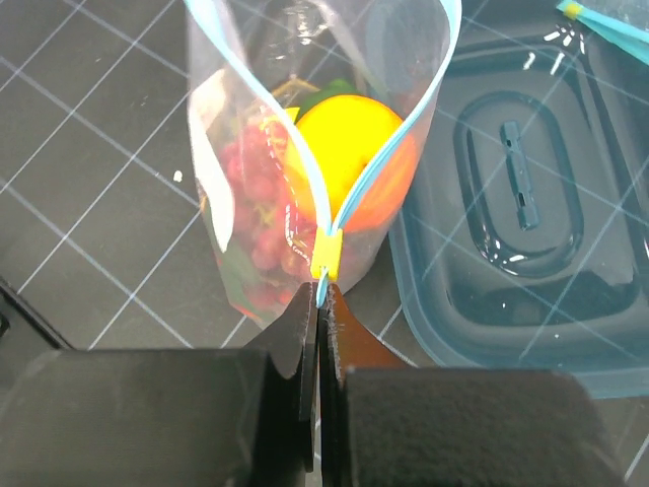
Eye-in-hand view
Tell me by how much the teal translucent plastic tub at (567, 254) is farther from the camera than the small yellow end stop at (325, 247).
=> Looks like 22.0 cm.
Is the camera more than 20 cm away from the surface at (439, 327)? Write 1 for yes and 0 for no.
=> 1
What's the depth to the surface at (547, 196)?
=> About 35.7 cm from the camera.
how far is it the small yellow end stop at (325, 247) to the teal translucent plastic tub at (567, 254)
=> Around 30.5 cm, point to point.
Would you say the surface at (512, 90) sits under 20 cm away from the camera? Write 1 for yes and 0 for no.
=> 0
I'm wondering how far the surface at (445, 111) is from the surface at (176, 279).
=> The distance is about 31.1 cm.
